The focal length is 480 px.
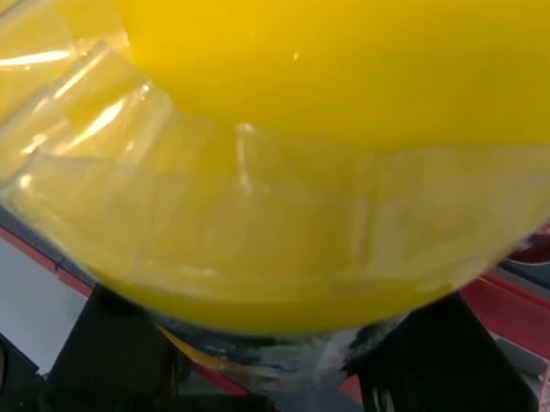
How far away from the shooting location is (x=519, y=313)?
301mm

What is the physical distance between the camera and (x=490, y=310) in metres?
0.310

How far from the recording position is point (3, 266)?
50.23 inches

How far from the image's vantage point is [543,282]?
0.295 meters

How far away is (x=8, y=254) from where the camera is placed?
4.220 feet

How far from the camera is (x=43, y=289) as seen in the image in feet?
4.098

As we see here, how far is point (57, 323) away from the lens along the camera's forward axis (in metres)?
1.214

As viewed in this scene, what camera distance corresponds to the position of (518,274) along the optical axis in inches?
11.71
